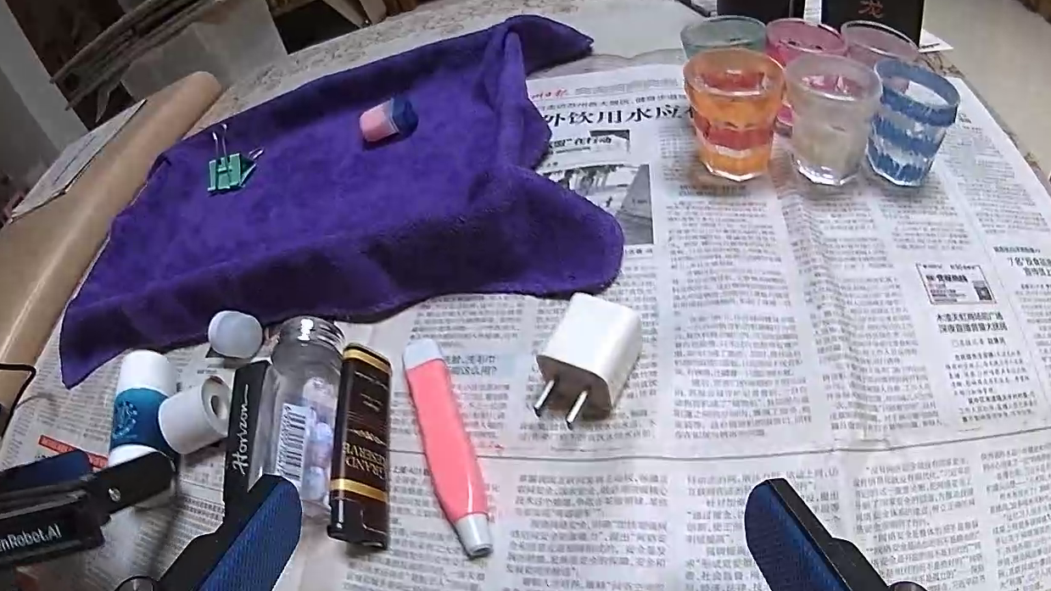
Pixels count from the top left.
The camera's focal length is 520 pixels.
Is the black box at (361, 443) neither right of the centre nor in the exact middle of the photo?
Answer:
yes
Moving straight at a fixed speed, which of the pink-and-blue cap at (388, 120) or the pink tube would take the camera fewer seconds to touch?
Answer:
the pink tube
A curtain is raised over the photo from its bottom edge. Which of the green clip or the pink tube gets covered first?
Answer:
the pink tube
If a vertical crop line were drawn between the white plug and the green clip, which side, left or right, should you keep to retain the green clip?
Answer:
left
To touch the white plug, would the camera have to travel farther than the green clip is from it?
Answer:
no
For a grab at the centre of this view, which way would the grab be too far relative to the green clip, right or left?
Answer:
right
